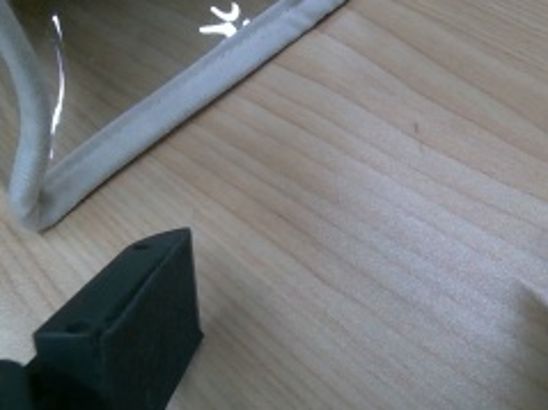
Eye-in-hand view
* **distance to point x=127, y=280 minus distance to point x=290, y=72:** -7.6 cm
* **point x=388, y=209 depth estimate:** 12.6 cm
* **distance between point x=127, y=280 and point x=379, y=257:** 6.5 cm
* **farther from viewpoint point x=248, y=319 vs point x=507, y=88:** point x=507, y=88
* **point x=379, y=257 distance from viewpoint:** 12.0 cm
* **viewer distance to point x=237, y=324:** 11.7 cm
